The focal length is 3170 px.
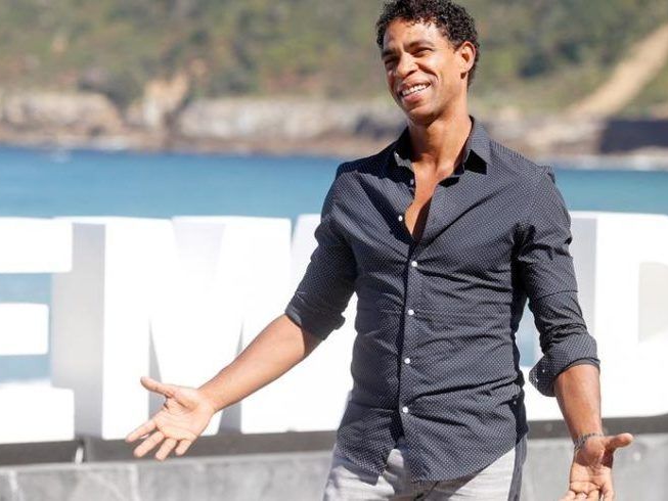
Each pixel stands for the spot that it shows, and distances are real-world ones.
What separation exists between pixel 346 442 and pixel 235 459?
177 inches

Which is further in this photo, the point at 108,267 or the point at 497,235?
the point at 108,267

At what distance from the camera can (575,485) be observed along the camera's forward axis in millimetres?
5159

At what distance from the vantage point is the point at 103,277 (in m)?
10.2

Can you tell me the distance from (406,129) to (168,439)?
72 cm

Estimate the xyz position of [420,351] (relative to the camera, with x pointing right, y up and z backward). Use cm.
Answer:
(15, -17, -545)

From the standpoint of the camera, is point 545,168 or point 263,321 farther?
point 263,321

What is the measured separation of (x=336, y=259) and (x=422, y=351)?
363 mm

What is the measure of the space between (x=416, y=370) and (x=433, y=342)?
0.06 metres

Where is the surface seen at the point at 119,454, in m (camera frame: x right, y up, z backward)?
(-0.70, -0.66, -10.30)

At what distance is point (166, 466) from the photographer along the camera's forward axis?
9858 mm

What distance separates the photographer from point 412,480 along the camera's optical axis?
17.8 ft

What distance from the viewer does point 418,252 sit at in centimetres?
545

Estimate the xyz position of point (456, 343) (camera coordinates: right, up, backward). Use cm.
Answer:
(21, -16, -544)

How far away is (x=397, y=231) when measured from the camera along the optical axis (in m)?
5.51

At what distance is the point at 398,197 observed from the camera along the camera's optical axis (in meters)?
5.56

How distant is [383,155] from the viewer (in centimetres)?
573

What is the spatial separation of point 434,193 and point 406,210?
0.24 ft

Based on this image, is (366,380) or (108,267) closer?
(366,380)

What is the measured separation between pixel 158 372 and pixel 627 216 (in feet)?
6.38

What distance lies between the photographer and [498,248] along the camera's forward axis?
17.8 ft
